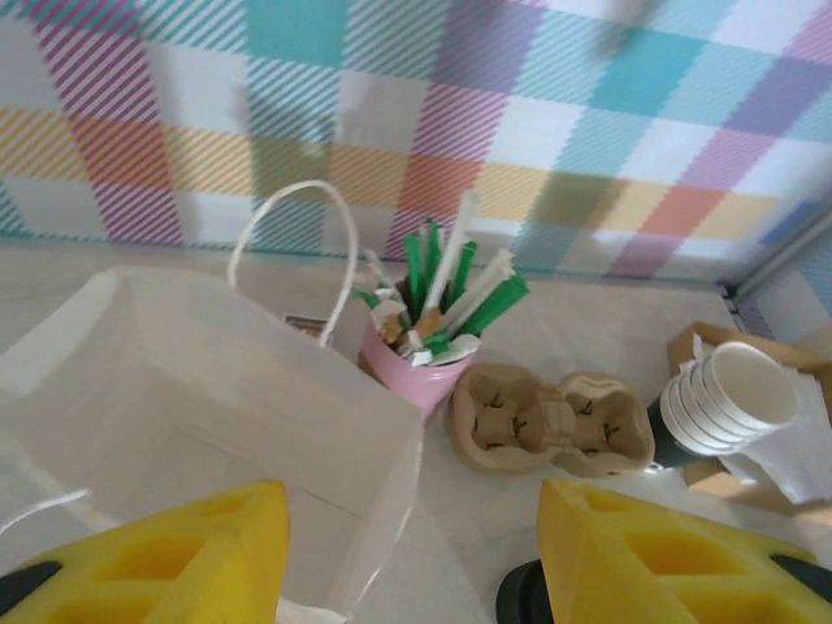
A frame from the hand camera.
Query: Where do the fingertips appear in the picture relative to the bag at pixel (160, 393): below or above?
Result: Below.
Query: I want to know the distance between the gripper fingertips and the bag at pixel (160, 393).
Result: Around 41.1cm.
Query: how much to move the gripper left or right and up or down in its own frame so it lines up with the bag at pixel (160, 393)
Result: 21.5cm to the left; 18.3cm down.
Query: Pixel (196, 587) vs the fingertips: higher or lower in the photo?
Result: Lower.
